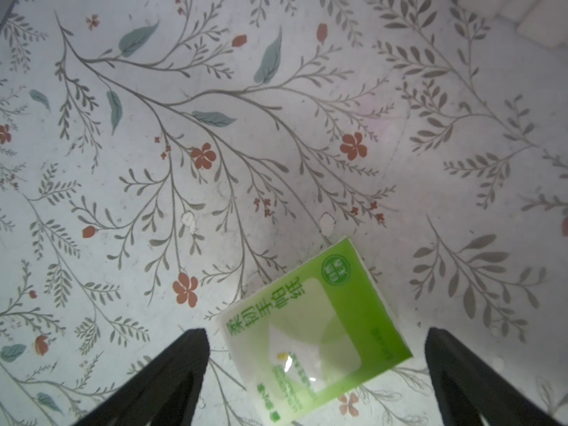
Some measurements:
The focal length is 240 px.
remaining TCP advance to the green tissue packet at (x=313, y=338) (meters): 0.007
